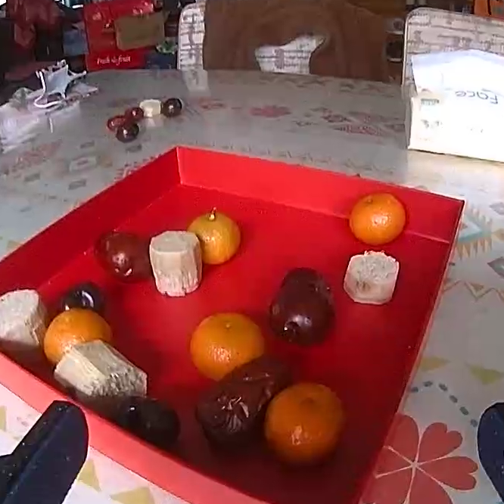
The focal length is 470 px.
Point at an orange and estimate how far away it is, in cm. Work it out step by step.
Position in the image: (304, 419)
Edge pixels: (266, 414), (340, 432)
Span in pixels = √((340 - 266)² + (432 - 414)²) = 76 px
Real span ≈ 2.9 cm
Depth = focal length × real span / span in pixels = 470 × 2.9 / 76 = 17.9 cm
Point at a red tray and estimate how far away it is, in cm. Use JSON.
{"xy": [291, 211], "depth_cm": 34.5}
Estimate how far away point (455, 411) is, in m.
0.200
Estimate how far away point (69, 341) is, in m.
0.197
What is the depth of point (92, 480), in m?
0.171
